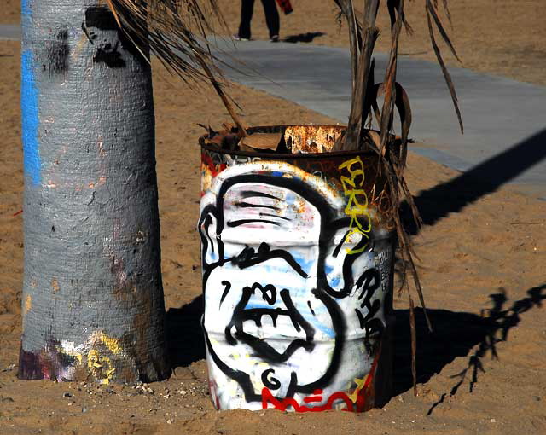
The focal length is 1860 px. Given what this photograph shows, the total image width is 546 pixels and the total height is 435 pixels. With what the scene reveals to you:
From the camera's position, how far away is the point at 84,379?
7.68m

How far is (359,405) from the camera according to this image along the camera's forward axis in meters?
7.16

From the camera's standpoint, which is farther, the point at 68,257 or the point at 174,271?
the point at 174,271

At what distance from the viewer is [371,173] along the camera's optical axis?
6816 mm

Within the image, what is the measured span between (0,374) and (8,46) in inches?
877

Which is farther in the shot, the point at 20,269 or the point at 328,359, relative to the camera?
the point at 20,269

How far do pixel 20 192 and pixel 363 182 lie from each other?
25.4ft

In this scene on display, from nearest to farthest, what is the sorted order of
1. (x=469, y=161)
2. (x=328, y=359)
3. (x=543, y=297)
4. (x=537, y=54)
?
(x=328, y=359) < (x=543, y=297) < (x=469, y=161) < (x=537, y=54)

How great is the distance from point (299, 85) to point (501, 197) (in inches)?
381

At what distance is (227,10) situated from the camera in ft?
133

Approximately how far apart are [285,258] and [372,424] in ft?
2.44

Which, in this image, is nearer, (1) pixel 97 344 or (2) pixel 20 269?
(1) pixel 97 344

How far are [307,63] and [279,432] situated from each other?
21.4 meters

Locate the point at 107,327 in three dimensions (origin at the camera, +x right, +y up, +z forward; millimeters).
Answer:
(-681, -450, 7633)

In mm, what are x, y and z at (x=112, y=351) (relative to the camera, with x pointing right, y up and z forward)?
(-666, -557, 7703)

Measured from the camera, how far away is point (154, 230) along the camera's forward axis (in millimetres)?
7820

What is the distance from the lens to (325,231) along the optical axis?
669 centimetres

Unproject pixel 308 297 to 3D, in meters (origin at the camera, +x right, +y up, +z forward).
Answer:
(0.13, -0.29, 6.76)

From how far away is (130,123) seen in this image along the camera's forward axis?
746cm

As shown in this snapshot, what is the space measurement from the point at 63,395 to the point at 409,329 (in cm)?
256

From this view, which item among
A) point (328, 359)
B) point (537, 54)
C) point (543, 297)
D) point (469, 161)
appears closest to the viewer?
point (328, 359)

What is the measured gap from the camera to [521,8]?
3919 cm

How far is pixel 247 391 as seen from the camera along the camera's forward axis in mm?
7086
